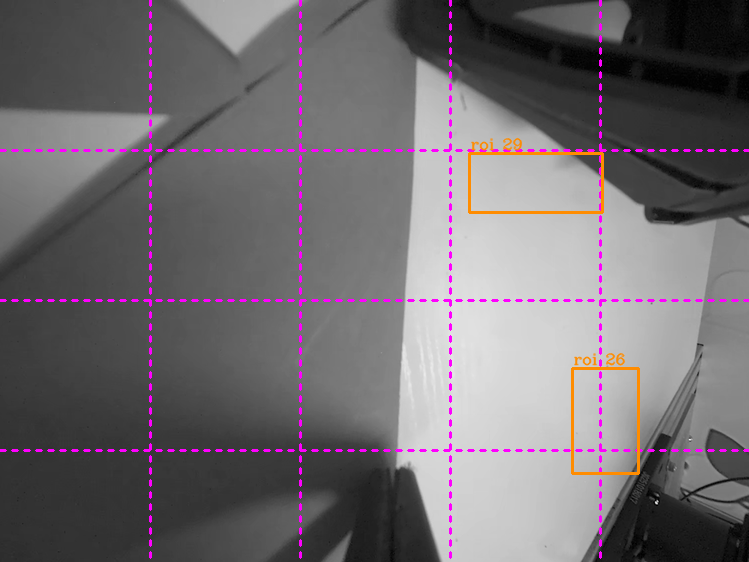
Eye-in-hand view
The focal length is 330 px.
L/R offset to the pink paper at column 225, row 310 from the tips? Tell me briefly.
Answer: Around 0.033 m to the left.
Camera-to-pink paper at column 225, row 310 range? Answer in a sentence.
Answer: The pink paper at column 225, row 310 sits about 0.065 m away.
